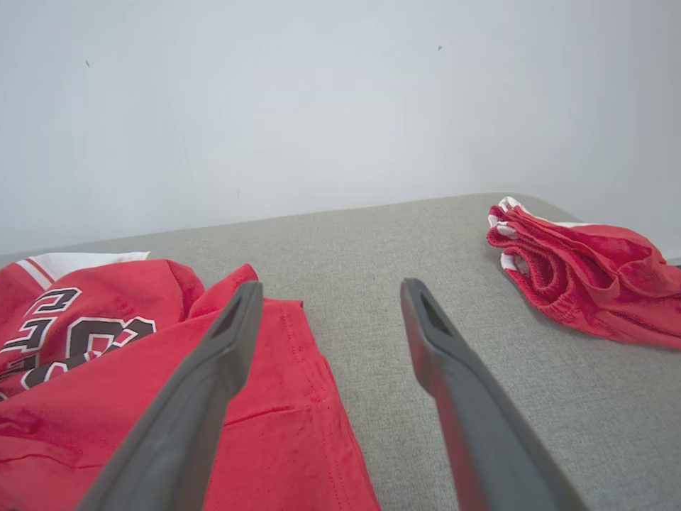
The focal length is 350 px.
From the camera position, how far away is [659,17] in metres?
0.560

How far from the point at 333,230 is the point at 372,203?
0.266m

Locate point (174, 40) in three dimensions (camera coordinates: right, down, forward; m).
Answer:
(-0.259, -0.336, 0.563)

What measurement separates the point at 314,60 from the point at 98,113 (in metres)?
0.376

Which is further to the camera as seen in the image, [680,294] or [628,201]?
[628,201]

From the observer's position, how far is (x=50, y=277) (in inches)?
12.28

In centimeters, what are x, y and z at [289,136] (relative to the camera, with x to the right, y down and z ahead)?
(-8.8, -20.9, 63.0)

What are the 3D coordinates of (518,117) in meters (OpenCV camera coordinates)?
(0.319, -0.246, 0.628)

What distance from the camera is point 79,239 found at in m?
0.693

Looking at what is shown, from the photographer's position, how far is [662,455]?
180 mm

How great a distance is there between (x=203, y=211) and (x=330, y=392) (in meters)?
0.559

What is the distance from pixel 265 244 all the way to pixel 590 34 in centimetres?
62.9

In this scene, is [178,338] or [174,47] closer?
[178,338]

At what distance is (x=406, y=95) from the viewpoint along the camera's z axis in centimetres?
60.9

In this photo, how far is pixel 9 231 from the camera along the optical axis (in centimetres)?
68.0

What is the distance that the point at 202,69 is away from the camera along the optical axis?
58.1cm

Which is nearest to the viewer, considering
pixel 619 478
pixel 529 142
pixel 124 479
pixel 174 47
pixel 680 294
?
pixel 124 479

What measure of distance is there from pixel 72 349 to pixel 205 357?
9.60 inches

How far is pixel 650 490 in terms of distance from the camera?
0.549ft

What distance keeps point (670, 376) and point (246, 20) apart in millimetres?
667

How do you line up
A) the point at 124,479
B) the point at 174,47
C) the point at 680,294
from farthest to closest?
the point at 174,47
the point at 680,294
the point at 124,479

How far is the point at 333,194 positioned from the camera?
2.222ft

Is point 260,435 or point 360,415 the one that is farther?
point 360,415
